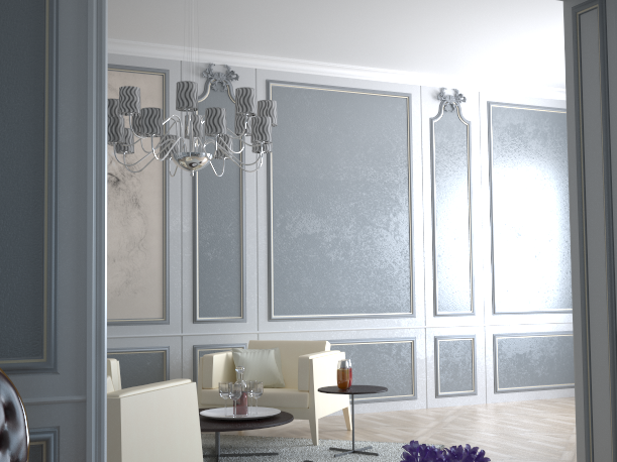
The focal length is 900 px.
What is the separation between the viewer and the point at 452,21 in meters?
5.96

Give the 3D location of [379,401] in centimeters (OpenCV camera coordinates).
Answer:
(56, 135, 707)

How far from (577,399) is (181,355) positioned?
11.2ft

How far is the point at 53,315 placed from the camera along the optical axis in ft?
8.27

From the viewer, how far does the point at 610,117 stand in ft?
11.7

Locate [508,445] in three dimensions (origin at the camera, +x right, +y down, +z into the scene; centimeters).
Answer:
(123, 132, 549)

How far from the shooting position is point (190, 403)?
4.14m

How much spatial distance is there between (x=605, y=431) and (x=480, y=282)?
404cm

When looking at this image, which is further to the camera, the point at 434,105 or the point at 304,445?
the point at 434,105

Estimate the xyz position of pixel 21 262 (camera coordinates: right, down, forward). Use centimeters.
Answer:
(-80, 9, 251)

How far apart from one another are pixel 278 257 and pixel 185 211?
80cm

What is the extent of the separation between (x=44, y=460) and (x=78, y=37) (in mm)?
1211

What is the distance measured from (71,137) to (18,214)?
0.88ft

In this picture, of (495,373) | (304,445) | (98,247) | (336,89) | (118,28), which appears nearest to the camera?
(98,247)

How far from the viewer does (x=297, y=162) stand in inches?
272

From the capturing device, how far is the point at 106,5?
2.68 meters

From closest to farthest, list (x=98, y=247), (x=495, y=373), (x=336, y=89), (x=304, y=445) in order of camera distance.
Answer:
1. (x=98, y=247)
2. (x=304, y=445)
3. (x=336, y=89)
4. (x=495, y=373)

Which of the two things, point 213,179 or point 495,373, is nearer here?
point 213,179

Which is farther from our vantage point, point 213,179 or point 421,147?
point 421,147

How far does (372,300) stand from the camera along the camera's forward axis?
23.3ft

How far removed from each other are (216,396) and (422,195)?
262 cm

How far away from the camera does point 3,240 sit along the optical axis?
2.49 metres

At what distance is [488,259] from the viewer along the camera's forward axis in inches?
300
